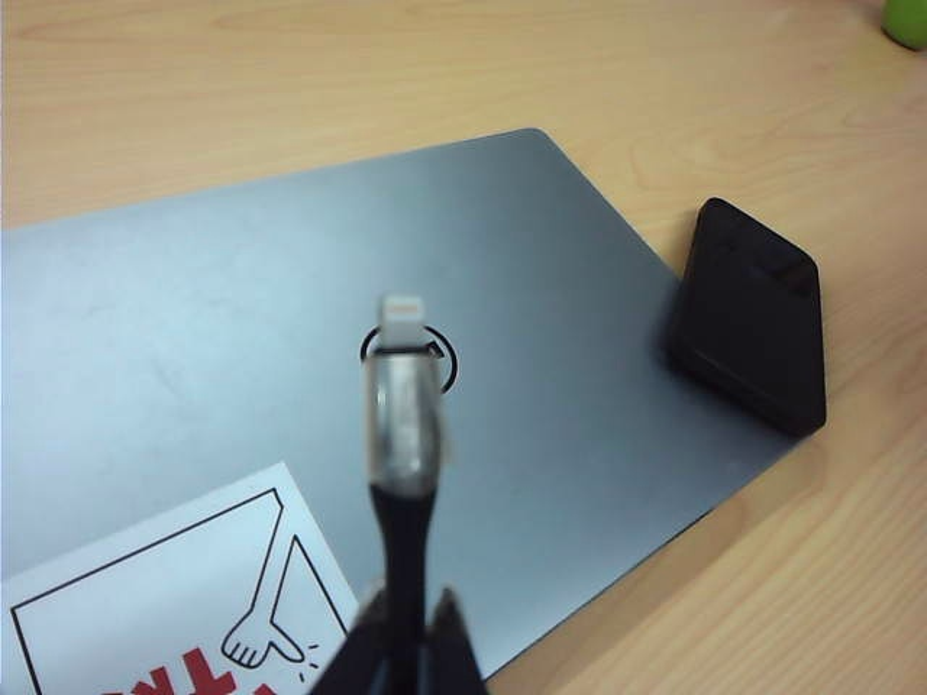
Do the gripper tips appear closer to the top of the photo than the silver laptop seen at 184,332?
no

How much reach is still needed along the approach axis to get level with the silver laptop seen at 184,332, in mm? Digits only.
152

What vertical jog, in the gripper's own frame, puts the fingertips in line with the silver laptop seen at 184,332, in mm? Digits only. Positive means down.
34

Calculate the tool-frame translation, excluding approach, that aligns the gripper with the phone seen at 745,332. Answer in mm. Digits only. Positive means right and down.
(138, 69)

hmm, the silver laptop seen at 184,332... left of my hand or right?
left

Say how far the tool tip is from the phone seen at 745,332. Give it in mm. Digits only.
270

